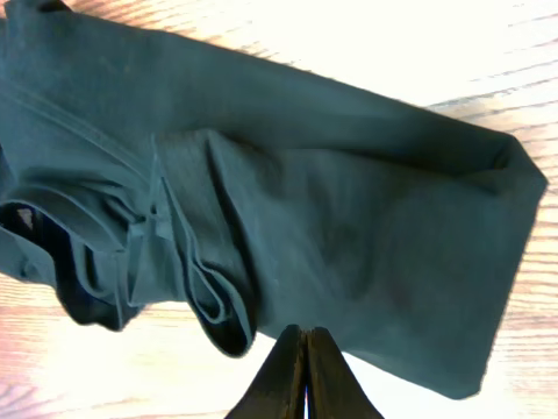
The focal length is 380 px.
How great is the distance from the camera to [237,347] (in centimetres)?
19.6

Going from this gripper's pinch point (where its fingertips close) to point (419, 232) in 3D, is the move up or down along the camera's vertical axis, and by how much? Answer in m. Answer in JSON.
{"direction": "up", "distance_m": 0.023}

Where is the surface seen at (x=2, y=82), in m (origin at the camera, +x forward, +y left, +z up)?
(0.230, 0.161, 0.074)

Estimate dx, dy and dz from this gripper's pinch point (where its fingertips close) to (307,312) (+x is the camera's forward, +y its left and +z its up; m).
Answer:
(0.102, -0.009, -0.019)

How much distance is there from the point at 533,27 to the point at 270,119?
0.14 m

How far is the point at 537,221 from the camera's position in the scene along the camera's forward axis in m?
0.20

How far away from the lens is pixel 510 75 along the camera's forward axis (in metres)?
0.18

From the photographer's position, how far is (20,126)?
22.9 cm

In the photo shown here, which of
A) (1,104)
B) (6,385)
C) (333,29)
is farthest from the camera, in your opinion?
(6,385)

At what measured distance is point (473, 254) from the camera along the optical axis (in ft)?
0.60

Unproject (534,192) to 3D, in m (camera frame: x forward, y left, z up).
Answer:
(0.176, -0.126, 0.008)

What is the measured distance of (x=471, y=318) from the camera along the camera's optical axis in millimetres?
189

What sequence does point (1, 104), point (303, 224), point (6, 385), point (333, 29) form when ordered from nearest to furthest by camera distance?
point (303, 224)
point (333, 29)
point (1, 104)
point (6, 385)

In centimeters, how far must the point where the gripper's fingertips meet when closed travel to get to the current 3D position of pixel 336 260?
9.3

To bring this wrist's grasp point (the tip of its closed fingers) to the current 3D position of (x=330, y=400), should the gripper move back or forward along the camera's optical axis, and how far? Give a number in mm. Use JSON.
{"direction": "back", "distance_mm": 37}

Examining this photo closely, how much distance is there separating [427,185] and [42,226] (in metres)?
0.24

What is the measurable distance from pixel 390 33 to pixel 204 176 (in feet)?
0.40

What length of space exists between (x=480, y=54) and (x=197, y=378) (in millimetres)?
307

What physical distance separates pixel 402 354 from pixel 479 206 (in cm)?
8.6

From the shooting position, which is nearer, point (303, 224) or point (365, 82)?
point (303, 224)

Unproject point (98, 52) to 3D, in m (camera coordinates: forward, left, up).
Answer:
(0.231, 0.107, 0.093)

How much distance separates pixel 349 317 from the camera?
19.1 cm

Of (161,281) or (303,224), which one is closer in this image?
(303,224)

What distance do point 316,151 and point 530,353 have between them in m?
0.18

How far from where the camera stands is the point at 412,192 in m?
0.18

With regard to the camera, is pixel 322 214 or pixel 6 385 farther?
pixel 6 385

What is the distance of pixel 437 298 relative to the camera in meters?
0.19
